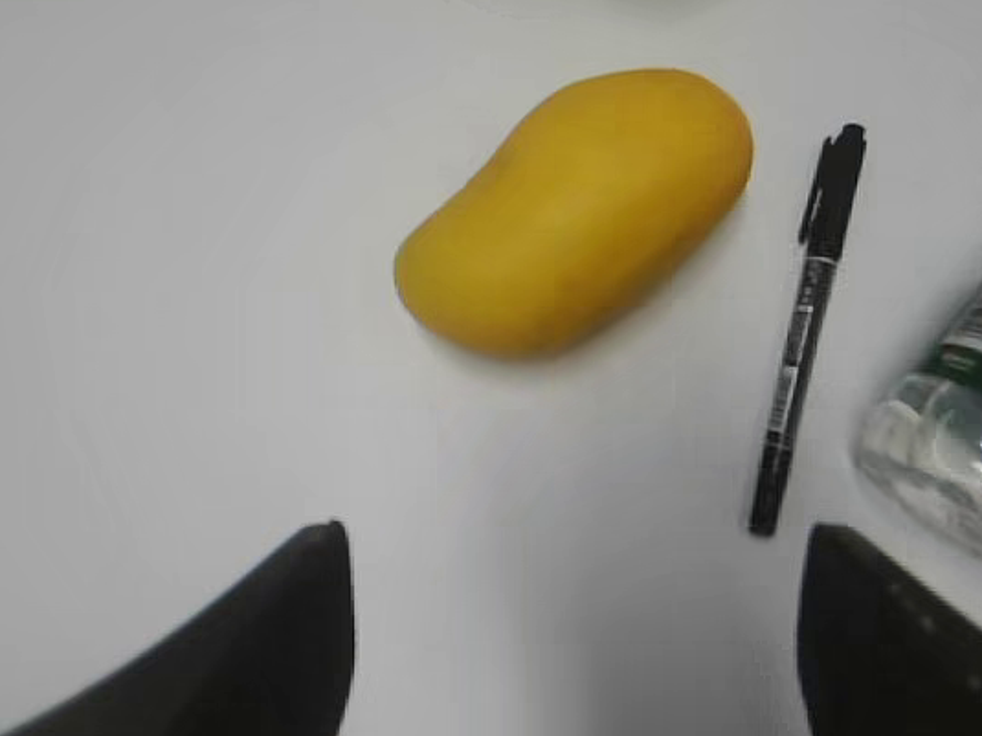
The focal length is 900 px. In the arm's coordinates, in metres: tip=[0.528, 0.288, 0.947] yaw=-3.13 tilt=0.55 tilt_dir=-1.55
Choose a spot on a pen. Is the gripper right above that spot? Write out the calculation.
Pen: at (841, 158)
Spot straight below the gripper: (569, 554)
Error right in the image ≈ 0.088 m
Error up in the image ≈ 0.128 m
Image right, in the arm's axes = (cos(yaw), sin(yaw)) = (cos(-3.13), sin(-3.13)) = (-1.000, -0.012)
Image up, in the arm's axes = (-sin(yaw), cos(yaw)) = (0.012, -1.000)
Move = error right · image right + error up · image up = 0.088 · (-1.000, -0.012) + 0.128 · (0.012, -1.000) = (-0.086, -0.129) m
Target = tip + move = (0.528, 0.288) + (-0.086, -0.129) = (0.442, 0.159) m
Distance to move = √((-0.086)² + (-0.129)²) = 0.155 m
Lined up (within 0.02 m)? 0.155 ≥ 0.02, so no
